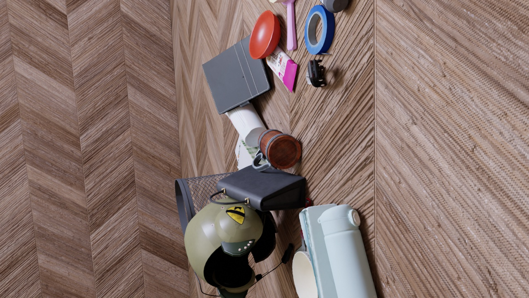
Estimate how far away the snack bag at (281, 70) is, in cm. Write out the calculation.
Edges: (265, 58), (293, 90)
Physical span: about 10.5 cm
Span in pixels = sqrt((293 - 265)^2 + (90 - 58)^2) = 43 px
Focal length: about 380 px
Depth = focal length * physical span / span in pixels = 380 * 10.5 / 43 = 92.8 cm
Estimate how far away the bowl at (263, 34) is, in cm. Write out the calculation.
Edges: (271, 11), (254, 59)
Physical span: about 12.7 cm
Span in pixels = sqrt((271 - 254)^2 + (59 - 11)^2) = 51 px
Depth = focal length * physical span / span in pixels = 380 * 12.7 / 51 = 94.6 cm
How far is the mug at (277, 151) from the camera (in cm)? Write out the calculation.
Edges: (258, 147), (301, 147)
Physical span: about 10.5 cm
Span in pixels = 301 - 258 = 43 px
Depth = focal length * physical span / span in pixels = 380 * 10.5 / 43 = 92.8 cm
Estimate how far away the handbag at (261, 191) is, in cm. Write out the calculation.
Edges: (217, 182), (305, 195)
Physical span: about 20.8 cm
Span in pixels = sqrt((305 - 217)^2 + (195 - 182)^2) = 89 px
Depth = focal length * physical span / span in pixels = 380 * 20.8 / 89 = 88.8 cm
